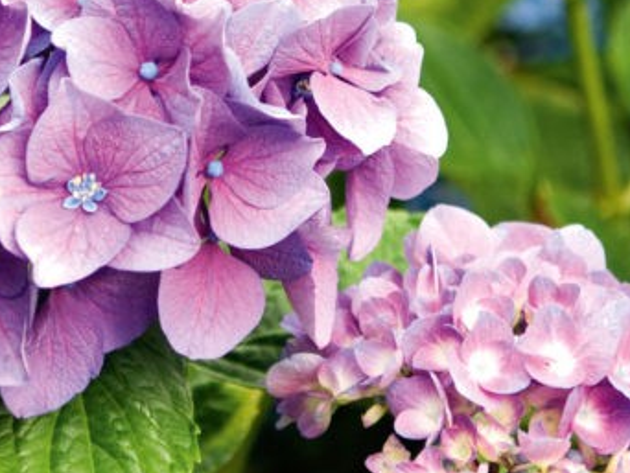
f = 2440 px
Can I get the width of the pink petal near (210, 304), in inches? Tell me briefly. Measured across, the pink petal near (210, 304) comes to 0.8 inches.
